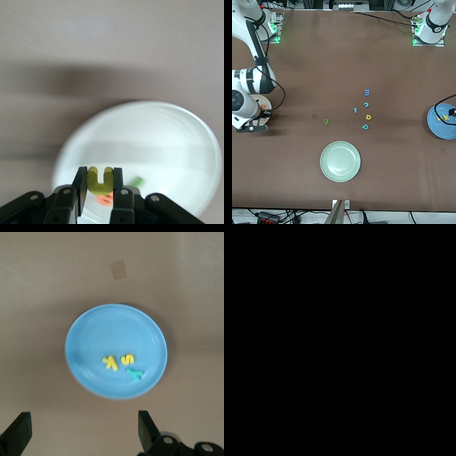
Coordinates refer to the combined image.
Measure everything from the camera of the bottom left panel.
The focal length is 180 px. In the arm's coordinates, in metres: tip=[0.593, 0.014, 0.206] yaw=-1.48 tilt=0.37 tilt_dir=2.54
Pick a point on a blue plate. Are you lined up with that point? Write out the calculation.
Blue plate: pixel (100, 335)
Spot straight below the gripper: (116, 339)
Offset right in the picture ≈ -0.032 m
Offset up in the picture ≈ 0.008 m
Picture right, in the arm's axes = (cos(yaw), sin(yaw)) = (cos(-1.48), sin(-1.48)) = (0.091, -0.996)
Picture up, in the arm's axes = (-sin(yaw), cos(yaw)) = (0.996, 0.091)
Move = offset right · picture right + offset up · picture up = -0.032 · (0.091, -0.996) + 0.008 · (0.996, 0.091) = (0.005, 0.033) m
Target = tip + move = (0.593, 0.014) + (0.005, 0.033) = (0.598, 0.047) m
Distance to move = √(0.005² + 0.033²) = 0.033 m
Lined up (within 0.02 m)? 0.033 ≥ 0.02, so no
